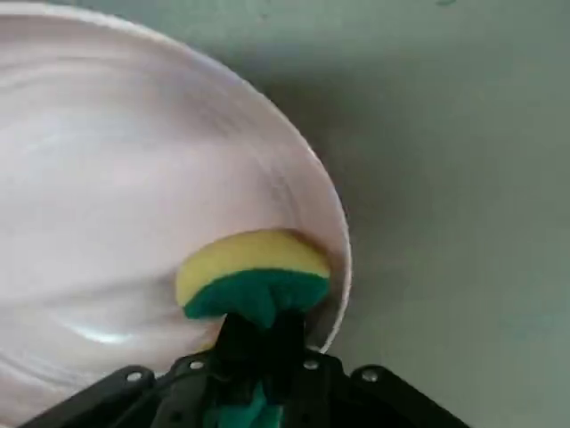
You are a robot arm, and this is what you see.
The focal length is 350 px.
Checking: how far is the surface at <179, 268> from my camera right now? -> In camera coordinates, the surface at <179, 268> has a depth of 16.0 centimeters.
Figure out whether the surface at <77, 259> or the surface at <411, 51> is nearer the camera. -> Depth-wise, of the surface at <411, 51> and the surface at <77, 259>, the nearer is the surface at <411, 51>.
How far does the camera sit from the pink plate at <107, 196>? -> Relative to the camera, the pink plate at <107, 196> sits at a depth of 14.5 centimeters.
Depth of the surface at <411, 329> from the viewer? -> The surface at <411, 329> is at a depth of 19.0 centimeters.
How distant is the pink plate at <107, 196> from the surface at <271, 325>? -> distance from the surface at <271, 325> to the pink plate at <107, 196> is roughly 8.7 centimeters
